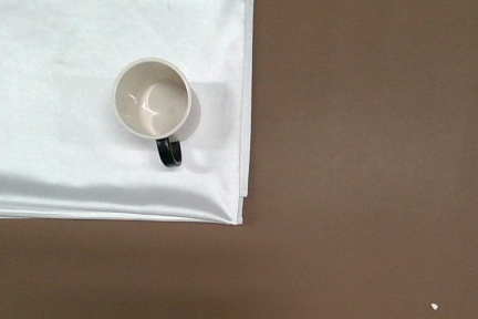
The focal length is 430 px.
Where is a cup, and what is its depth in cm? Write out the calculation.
Location: (153, 91)
Opposite edges: (114, 103), (187, 117)
Apparent span = sqrt((187 - 114)^2 + (117 - 103)^2) = 74 px
Physical span ≈ 9.6 cm
Distance = focal length * physical span / apparent span = 430 * 9.6 / 74 = 55.8 cm
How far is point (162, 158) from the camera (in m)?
0.534
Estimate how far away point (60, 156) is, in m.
0.584
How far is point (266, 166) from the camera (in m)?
0.598
